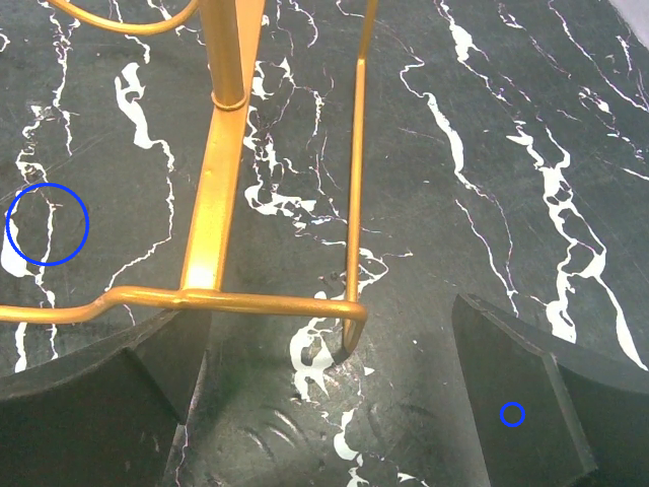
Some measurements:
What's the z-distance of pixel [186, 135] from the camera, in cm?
About 20.5 cm
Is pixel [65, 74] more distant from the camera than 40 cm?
No
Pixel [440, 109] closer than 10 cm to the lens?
No
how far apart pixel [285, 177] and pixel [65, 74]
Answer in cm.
About 12.0 cm
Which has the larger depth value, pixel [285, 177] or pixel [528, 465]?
Pixel [285, 177]
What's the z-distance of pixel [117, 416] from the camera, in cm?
About 8.9 cm
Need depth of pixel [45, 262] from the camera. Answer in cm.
About 17.5 cm
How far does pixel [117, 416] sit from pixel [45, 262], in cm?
About 11.3 cm
